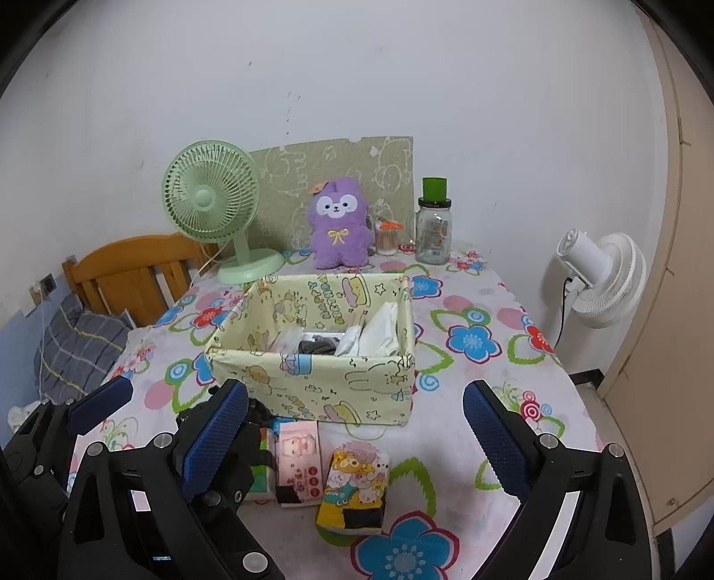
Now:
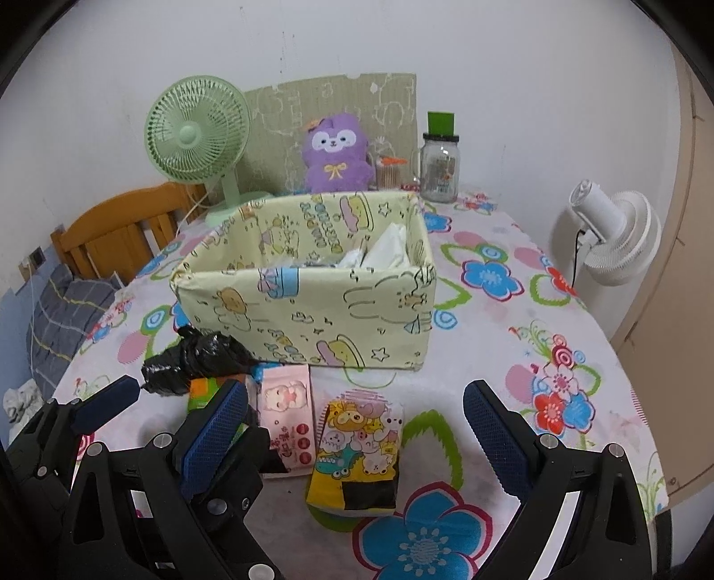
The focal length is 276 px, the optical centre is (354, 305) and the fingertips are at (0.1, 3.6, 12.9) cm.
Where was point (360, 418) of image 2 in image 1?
[357, 464]
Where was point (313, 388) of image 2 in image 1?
[320, 440]
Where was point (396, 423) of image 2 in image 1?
[383, 467]
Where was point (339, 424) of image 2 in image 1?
[341, 467]
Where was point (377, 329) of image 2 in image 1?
[370, 398]
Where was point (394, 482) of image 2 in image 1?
[381, 509]
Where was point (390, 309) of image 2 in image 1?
[380, 385]
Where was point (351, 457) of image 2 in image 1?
[350, 491]
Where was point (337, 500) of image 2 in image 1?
[339, 522]
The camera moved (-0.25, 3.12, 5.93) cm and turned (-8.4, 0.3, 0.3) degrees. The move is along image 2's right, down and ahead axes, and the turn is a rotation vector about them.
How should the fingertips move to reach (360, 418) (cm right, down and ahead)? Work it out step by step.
Same point in image 1: (357, 464)
Lens distortion: too large to triangulate
Estimated depth ~ 16.7 cm
Right of the camera ~ 0.4 cm
Down from the camera ~ 7.3 cm
Offset = (right, down, depth) - fingertips = (0.4, 7.3, 16.7) - (0.1, 3.6, 12.9) = (0.3, 3.7, 3.8) cm
Is that point where the fingertips would close? no
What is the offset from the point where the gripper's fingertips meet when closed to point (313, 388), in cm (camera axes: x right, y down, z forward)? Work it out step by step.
Same point in image 1: (320, 440)
Lens distortion: small
With the camera's turn undone = (320, 440) rotated by (8.4, -0.3, -0.3) degrees = (321, 393)
Disparity in x = 321 - 313 = 8 px, too small to triangulate
Estimated depth ~ 21.5 cm
Right of the camera ~ -3.4 cm
Down from the camera ~ 6.8 cm
Offset = (right, down, depth) - fingertips = (-3.4, 6.8, 21.5) - (0.1, 3.6, 12.9) = (-3.5, 3.2, 8.6) cm
Is that point where the fingertips would close? no
